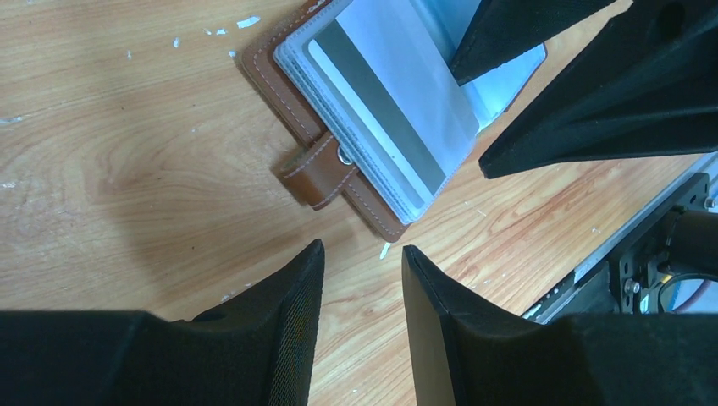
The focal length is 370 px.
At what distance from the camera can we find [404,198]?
16.1cm

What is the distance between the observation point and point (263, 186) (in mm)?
145

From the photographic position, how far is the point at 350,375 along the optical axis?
181 millimetres

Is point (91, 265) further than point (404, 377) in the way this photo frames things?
No

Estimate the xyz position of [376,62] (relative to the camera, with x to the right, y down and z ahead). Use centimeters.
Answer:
(0.4, -5.8, 14.6)

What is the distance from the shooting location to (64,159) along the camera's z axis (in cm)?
11.1

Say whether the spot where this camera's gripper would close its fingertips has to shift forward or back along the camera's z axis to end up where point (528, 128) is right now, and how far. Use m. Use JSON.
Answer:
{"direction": "back", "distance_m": 0.025}

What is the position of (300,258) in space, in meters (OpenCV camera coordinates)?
(-0.022, 0.018, 0.126)

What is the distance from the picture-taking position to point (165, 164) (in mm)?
125

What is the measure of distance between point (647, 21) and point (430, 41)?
0.089 m

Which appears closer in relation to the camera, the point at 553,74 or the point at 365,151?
the point at 365,151

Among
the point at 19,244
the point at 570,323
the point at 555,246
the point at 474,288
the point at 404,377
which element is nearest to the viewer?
the point at 570,323

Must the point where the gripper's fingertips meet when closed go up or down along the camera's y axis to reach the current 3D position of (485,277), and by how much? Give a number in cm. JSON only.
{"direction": "down", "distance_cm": 2.6}

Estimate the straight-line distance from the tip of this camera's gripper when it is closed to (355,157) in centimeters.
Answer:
3.9

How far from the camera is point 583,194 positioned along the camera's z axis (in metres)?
0.275

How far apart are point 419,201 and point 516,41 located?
8.2 cm

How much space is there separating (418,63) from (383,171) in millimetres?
50

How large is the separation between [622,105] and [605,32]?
24mm

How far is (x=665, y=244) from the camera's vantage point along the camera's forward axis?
1.112 ft

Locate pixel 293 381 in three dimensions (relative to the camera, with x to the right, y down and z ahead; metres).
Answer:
(-0.017, 0.042, 0.087)

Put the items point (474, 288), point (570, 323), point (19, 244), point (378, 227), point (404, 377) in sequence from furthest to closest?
point (474, 288) > point (404, 377) > point (378, 227) > point (19, 244) > point (570, 323)

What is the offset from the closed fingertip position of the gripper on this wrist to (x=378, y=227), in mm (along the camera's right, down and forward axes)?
(6, -9, 18)

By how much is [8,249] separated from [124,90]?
0.058 metres

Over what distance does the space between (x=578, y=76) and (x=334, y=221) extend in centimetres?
10.5

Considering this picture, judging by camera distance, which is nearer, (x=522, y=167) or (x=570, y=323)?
(x=570, y=323)

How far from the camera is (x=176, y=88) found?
0.406 feet

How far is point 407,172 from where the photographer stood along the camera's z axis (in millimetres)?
160
